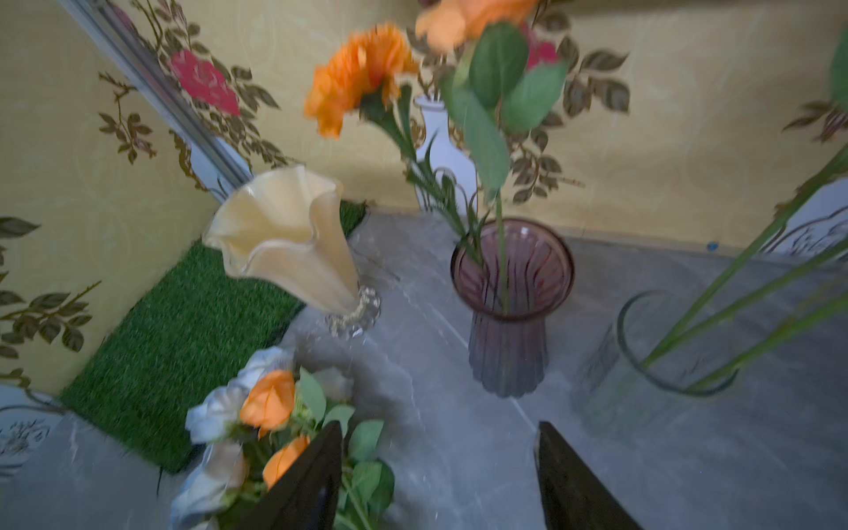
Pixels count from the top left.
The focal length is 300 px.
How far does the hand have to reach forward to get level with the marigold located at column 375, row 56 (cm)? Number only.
13.9
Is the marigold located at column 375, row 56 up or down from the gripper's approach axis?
up
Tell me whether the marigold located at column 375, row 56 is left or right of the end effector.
left
